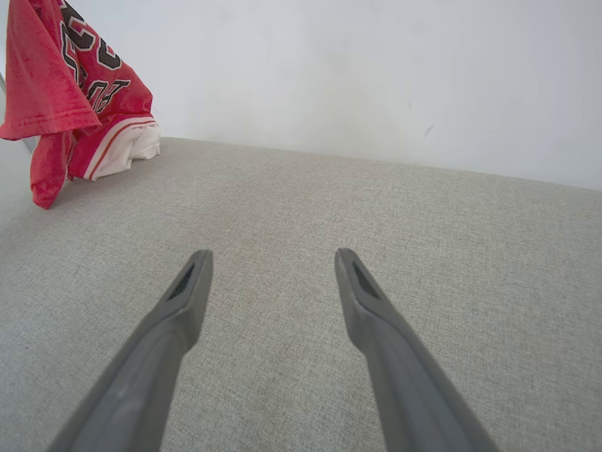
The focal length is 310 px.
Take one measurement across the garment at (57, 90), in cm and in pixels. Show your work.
Physical size ≈ 14.6 cm
Opposite edges: (4, 116), (121, 59)
Size in pixels = √((121 - 4)² + (116 - 59)²) = 130 px
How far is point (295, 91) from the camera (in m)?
0.529
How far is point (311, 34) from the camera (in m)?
0.465
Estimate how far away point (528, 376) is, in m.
0.162
